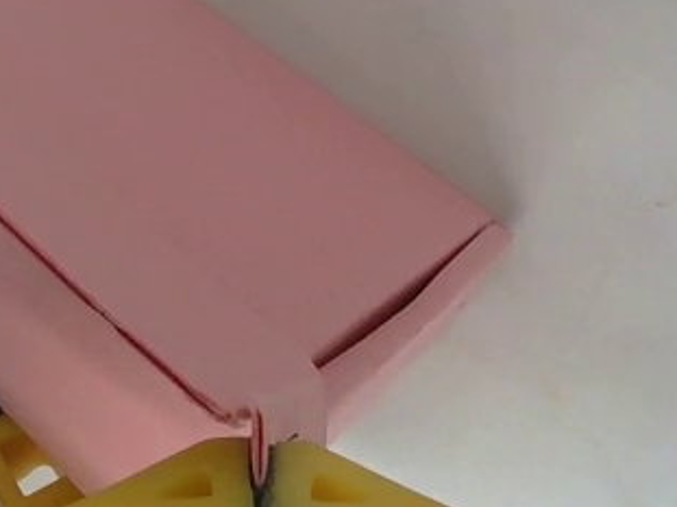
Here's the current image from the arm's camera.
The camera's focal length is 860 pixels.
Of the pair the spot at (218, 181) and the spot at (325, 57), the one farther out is the spot at (325, 57).
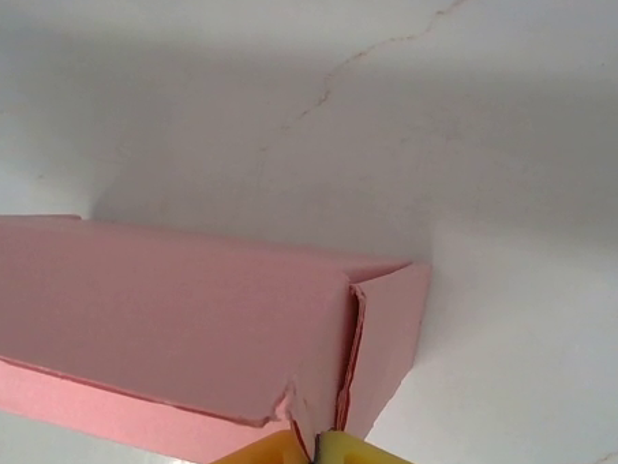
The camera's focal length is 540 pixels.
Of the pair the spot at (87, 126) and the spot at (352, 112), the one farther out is the spot at (87, 126).
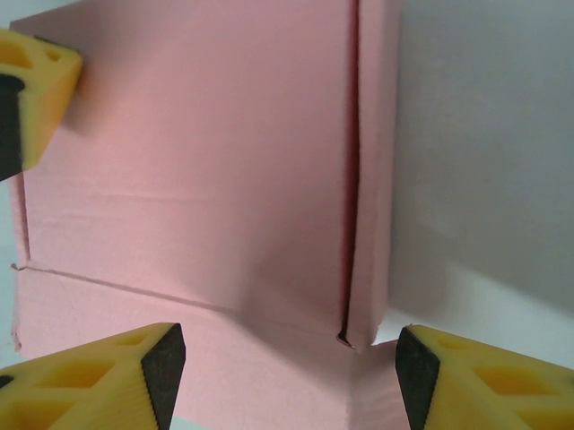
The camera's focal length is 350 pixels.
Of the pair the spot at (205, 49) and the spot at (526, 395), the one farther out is the spot at (205, 49).
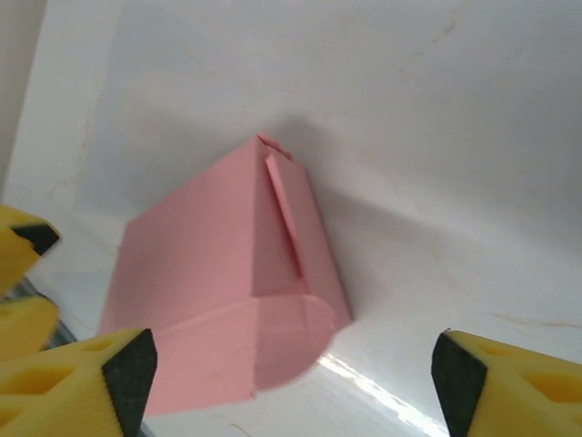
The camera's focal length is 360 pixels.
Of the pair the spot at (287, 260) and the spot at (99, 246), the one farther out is the spot at (99, 246).
